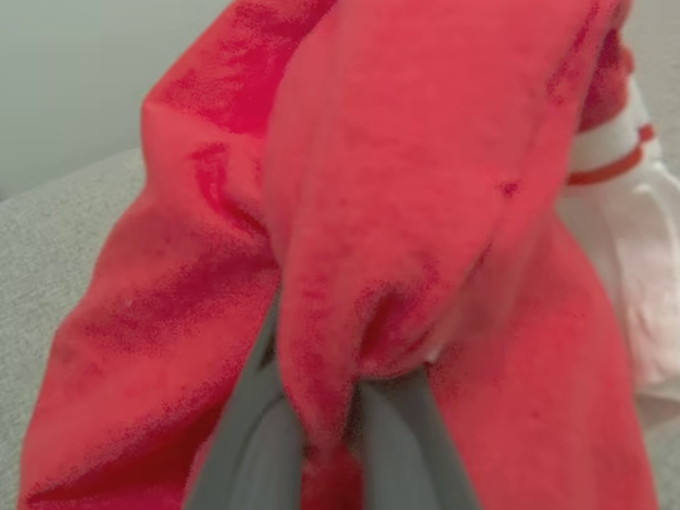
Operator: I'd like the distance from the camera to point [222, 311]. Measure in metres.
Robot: 0.111 metres
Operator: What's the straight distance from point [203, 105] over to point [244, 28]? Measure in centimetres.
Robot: 1.8 centimetres
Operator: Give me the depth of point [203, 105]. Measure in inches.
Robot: 4.9 inches
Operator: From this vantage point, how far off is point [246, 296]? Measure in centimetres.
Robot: 11.0 centimetres
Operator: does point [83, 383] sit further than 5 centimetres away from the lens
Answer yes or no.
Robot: yes
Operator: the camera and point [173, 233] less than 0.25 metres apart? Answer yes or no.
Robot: yes
